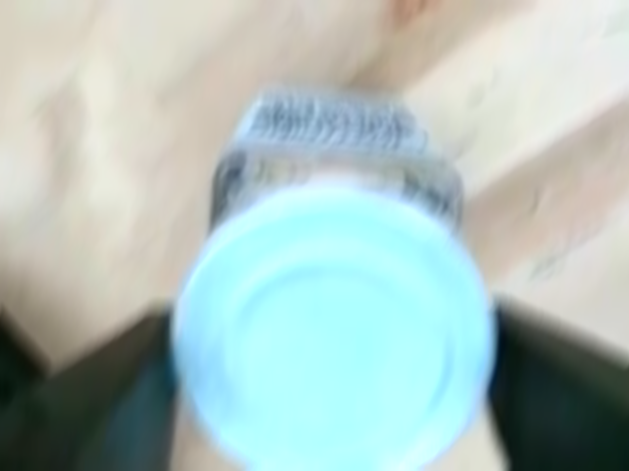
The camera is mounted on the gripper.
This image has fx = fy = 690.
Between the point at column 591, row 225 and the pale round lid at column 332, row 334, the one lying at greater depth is the point at column 591, row 225.
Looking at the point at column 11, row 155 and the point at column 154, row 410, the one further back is the point at column 11, row 155.
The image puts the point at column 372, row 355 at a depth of 0.10 meters.
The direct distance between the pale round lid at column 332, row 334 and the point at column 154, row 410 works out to 0.03 meters.
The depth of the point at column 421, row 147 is 0.14 meters.
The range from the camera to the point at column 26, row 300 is 0.22 meters.
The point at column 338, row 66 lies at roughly 0.19 meters from the camera.
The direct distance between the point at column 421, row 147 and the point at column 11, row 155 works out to 0.13 meters.
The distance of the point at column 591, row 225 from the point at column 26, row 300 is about 0.18 meters.
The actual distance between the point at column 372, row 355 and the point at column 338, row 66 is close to 0.11 meters.
